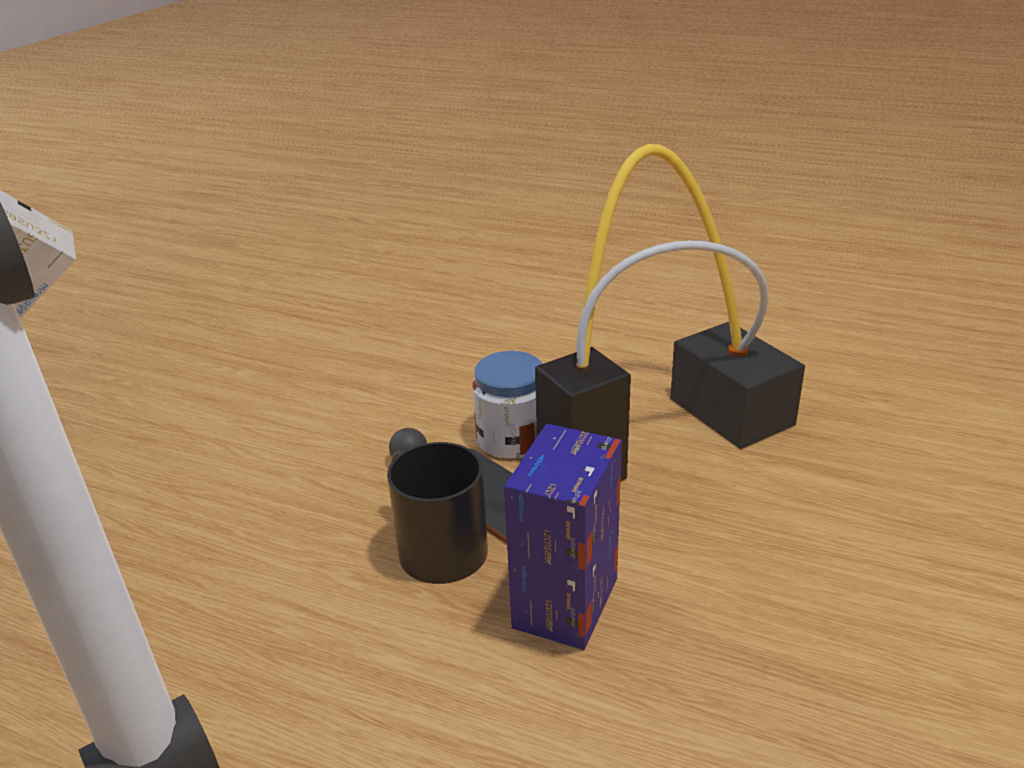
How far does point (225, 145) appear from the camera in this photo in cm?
200.6

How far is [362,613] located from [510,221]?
909 mm

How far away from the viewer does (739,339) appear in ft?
3.355

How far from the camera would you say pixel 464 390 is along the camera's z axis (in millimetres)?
1142

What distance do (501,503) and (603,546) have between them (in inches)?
7.32

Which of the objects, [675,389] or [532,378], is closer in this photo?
[532,378]

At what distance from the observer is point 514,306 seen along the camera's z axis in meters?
1.325

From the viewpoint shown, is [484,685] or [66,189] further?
[66,189]

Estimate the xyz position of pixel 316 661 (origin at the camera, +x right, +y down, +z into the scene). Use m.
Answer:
(-0.168, 0.239, 0.791)

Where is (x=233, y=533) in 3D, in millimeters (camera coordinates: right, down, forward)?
(-283, 152, 934)

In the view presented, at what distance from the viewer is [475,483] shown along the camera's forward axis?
826mm

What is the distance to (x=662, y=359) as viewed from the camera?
1.186m

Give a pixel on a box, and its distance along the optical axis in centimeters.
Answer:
(563, 533), 72.6 centimeters

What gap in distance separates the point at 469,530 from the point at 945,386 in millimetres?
636

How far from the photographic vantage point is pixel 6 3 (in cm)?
287.7

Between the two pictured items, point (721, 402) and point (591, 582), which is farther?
point (721, 402)

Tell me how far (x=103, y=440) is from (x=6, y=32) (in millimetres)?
2430

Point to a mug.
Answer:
(439,524)

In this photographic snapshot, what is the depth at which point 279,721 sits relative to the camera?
74.0 cm
